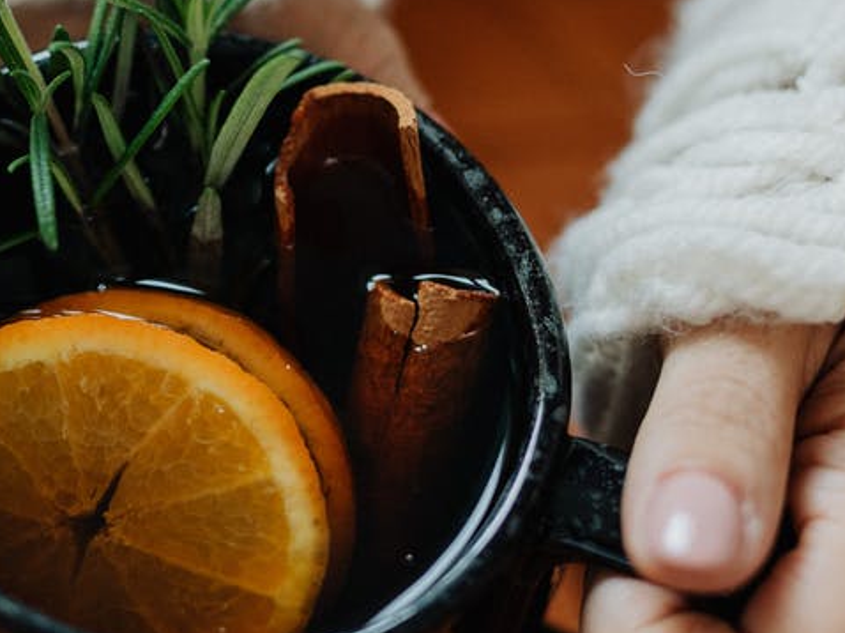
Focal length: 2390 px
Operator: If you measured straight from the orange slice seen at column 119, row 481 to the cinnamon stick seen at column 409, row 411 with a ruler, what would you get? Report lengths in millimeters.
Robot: approx. 39 millimetres
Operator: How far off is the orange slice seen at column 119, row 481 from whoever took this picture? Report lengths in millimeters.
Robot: approx. 286 millimetres
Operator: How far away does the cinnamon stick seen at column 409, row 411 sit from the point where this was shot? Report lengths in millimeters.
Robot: approx. 297 millimetres
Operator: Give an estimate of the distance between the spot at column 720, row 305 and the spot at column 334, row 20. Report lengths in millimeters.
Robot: approx. 81 millimetres
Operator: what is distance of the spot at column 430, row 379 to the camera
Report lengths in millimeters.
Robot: approx. 293 millimetres
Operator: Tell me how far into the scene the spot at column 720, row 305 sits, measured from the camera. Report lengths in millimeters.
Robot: approx. 303 millimetres
